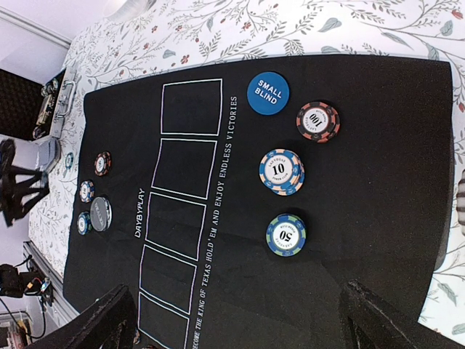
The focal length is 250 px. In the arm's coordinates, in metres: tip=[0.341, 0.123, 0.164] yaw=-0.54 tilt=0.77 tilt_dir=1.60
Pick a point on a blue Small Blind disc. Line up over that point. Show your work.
Blue Small Blind disc: pixel (268, 93)
Where the gripper would land: (309, 251)
Error right in the picture ≈ -0.029 m
Error up in the picture ≈ 0.168 m
Picture right, in the arm's axes = (cos(yaw), sin(yaw)) = (cos(-0.54), sin(-0.54)) = (0.858, -0.514)
Picture up, in the arm's axes = (-sin(yaw), cos(yaw)) = (0.514, 0.858)
Move = error right * picture right + error up * picture up = -0.029 * (0.858, -0.514) + 0.168 * (0.514, 0.858) = (0.061, 0.159) m
New position = tip + move = (0.341, 0.123) + (0.061, 0.159) = (0.402, 0.282) m
Length of the move = sqrt(0.061^2 + 0.159^2) = 0.170 m
Lined up to begin with (within 0.02 m)? 0.170 >= 0.02, so no
